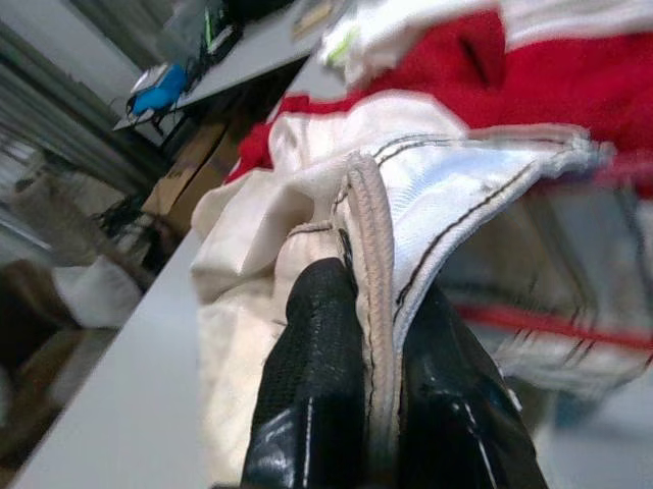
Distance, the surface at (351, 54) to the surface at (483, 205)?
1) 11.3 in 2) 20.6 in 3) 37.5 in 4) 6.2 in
2
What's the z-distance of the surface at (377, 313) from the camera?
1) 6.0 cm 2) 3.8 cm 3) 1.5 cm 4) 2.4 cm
1
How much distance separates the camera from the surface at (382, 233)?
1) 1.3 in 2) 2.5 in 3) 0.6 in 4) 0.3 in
2
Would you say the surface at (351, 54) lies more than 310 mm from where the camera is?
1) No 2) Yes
2
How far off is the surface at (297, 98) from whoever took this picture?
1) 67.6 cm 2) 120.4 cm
1
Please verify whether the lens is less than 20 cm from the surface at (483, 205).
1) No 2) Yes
2
